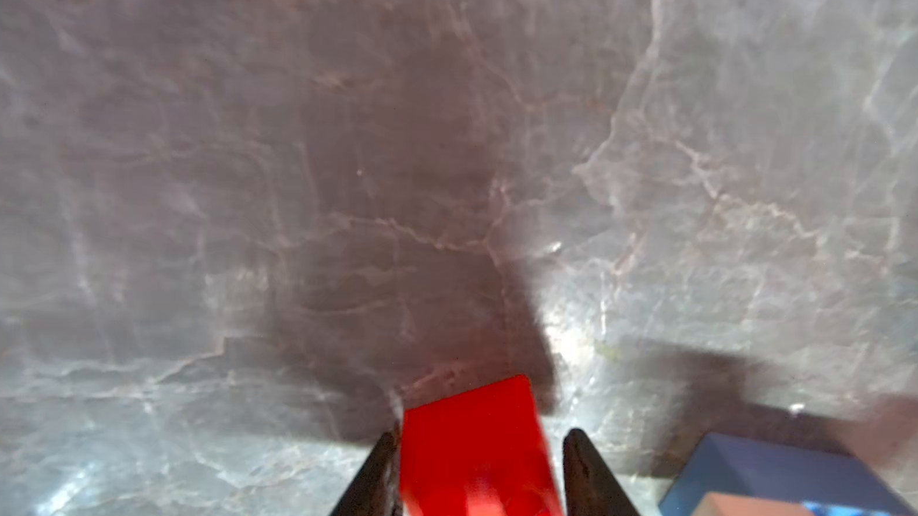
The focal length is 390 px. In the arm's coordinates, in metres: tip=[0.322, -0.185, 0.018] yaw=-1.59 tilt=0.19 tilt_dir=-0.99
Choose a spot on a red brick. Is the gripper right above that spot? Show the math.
Red brick: at (477, 462)
Going straight down, the gripper lands at: (483, 451)
Offset right in the image: about -0.002 m
Offset up in the image: about 0.007 m, after correcting for the viewing angle (in raw pixels, the point is below the landing spot)
Image right, in the arm's axes = (cos(yaw), sin(yaw)) = (cos(-1.59), sin(-1.59)) = (-0.019, -1.000)
Image up, in the arm's axes = (-sin(yaw), cos(yaw)) = (1.000, -0.019)
Move = offset right * image right + offset up * image up = -0.002 * (-0.019, -1.000) + 0.007 * (1.000, -0.019) = (0.007, 0.002) m
Target = tip + move = (0.322, -0.185) + (0.007, 0.002) = (0.329, -0.183) m
Length of the move = sqrt(0.007^2 + 0.002^2) = 0.007 m
Lined up (within 0.02 m)? 0.007 < 0.02, so yes
